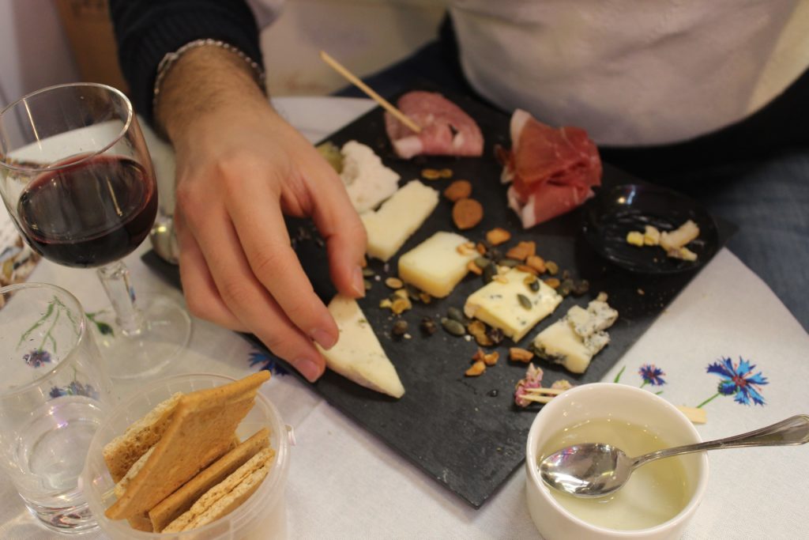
Can the hand, opened 0.08 meters, get around the white cheese wedge at (509,303)?
a. Yes
b. No
Answer: a
The cracker at (189,443) vs the small black ceramic dish at (640,214), which is nearer the lens?
a. the cracker
b. the small black ceramic dish
Answer: a
Tell me how wide the soft white cheese at (360,350) is.
a. 0.032 meters
b. 0.050 meters
Answer: a
Who's closer to the camera, the soft white cheese at (360,350) or the silver chain bracelet at (196,44)?
a. the soft white cheese
b. the silver chain bracelet
Answer: a
How far does the cured meat at (548,168) lie from the point of view of this shot?
a. 1.328 meters
b. 0.681 meters
Answer: b
The cured meat at (548,168) — how wide is it in reality?
a. 0.032 meters
b. 0.063 meters
c. 0.016 meters
Answer: b
how far the small black ceramic dish at (640,214) from the cracker at (189,443)
a. 0.140 meters
b. 0.218 meters
c. 0.090 meters
d. 0.340 meters
Answer: d
How long is the cracker at (189,443), as best you can tell?
a. 0.092 meters
b. 0.020 meters
c. 0.043 meters
d. 0.197 meters
Answer: a
